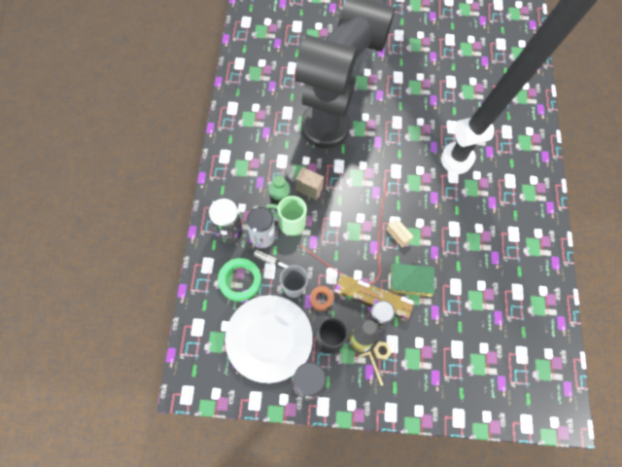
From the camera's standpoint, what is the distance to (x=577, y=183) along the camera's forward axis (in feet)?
8.252

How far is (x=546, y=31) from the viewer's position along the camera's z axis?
95.3 centimetres

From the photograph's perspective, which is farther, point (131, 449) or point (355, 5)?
point (131, 449)

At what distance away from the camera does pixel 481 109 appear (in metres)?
1.247

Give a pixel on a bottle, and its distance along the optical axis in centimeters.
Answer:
[278,191], 133.3 centimeters

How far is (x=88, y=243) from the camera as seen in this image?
91.49 inches

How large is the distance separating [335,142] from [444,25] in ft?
1.907

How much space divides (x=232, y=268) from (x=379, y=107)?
650 millimetres

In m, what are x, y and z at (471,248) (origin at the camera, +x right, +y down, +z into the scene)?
(0.432, 0.040, 1.413)

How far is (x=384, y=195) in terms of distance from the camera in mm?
1459

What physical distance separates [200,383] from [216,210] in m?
0.418

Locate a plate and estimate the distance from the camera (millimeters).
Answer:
[268,339], 1303 millimeters

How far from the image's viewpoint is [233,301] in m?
1.339

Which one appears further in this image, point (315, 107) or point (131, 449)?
point (131, 449)

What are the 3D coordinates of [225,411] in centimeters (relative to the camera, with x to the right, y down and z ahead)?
(-20.1, 41.8, 124.2)

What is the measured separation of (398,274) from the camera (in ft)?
4.436

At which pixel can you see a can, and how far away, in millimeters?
(260, 227), 1284 millimeters

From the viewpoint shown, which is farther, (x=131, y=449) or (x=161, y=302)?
(x=161, y=302)

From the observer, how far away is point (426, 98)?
158.4cm

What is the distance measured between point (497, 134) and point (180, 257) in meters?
1.415
